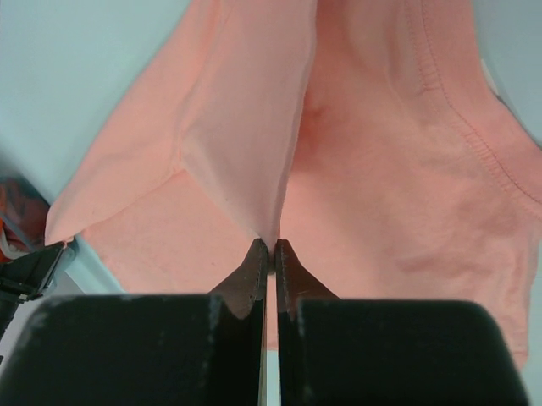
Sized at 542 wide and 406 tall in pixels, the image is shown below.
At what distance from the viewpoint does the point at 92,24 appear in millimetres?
324

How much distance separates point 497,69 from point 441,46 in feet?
0.10

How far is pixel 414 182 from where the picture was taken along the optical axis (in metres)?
0.23

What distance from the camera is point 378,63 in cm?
20.0

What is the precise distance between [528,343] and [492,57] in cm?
22.1

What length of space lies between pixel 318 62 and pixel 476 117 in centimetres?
10.5

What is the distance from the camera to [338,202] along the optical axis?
0.27 metres

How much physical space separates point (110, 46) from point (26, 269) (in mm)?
421

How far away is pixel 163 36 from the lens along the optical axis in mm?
287

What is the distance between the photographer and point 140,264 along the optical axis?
506 mm

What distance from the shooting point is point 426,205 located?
9.14 inches

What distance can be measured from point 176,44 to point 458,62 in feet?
0.71

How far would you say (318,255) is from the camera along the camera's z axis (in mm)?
318

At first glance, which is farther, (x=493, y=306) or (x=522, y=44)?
(x=493, y=306)

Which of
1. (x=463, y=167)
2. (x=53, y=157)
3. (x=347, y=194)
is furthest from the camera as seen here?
(x=53, y=157)

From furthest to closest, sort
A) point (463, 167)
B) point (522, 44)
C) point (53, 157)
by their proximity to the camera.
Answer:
point (53, 157)
point (463, 167)
point (522, 44)

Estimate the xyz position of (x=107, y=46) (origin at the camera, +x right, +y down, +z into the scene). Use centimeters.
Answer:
(-18.3, -17.9, 32.9)

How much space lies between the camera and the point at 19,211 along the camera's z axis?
0.57 m

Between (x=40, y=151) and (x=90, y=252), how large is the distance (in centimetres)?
19.4

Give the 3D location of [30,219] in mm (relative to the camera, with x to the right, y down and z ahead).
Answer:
(-459, 11, 575)

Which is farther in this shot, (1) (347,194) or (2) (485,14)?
(1) (347,194)

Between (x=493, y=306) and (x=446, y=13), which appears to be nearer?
(x=446, y=13)

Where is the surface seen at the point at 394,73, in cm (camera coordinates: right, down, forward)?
(7.3, -8.8, 19.8)
